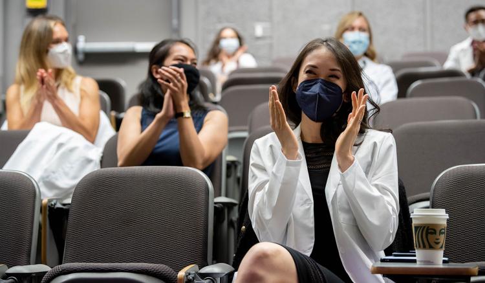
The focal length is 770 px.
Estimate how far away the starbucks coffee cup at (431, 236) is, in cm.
200.0
